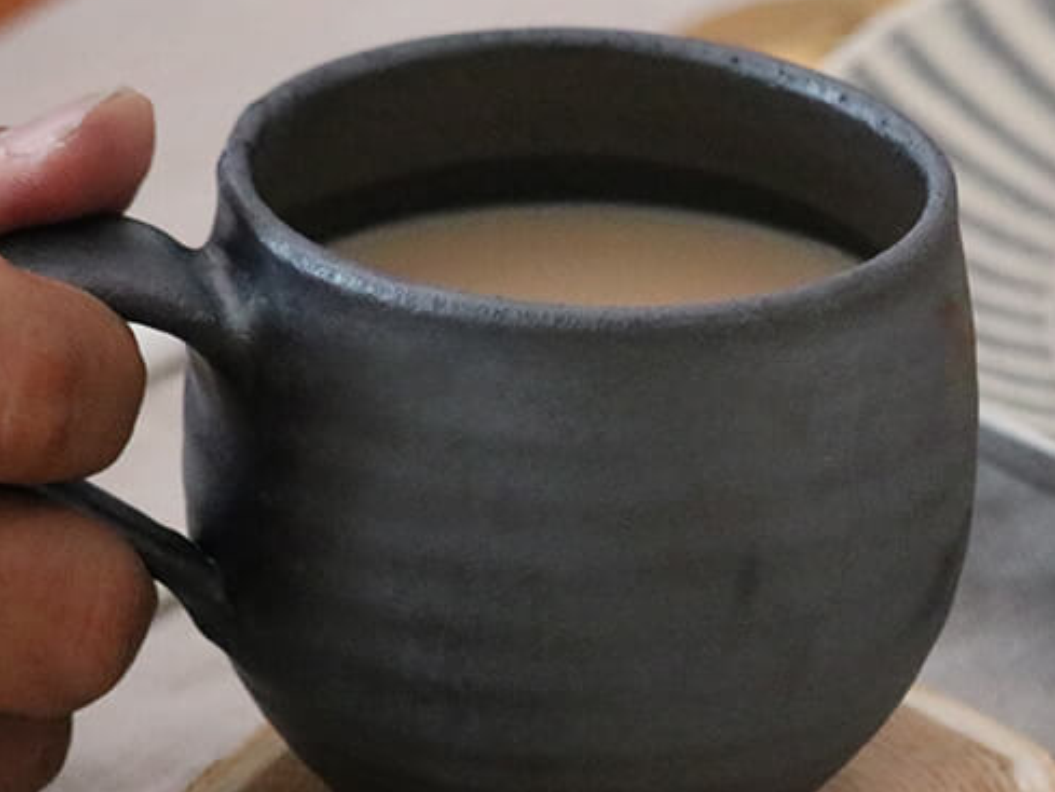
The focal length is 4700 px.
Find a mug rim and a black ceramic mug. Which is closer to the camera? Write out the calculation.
Mug rim: pixel (626, 46), depth: about 57.8 cm
Black ceramic mug: pixel (559, 454), depth: about 51.3 cm
Compare the depths: 51.3 < 57.8
Closer to the camera: black ceramic mug
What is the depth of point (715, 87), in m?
0.57
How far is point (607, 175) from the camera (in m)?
0.58
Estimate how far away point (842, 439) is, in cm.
52.0
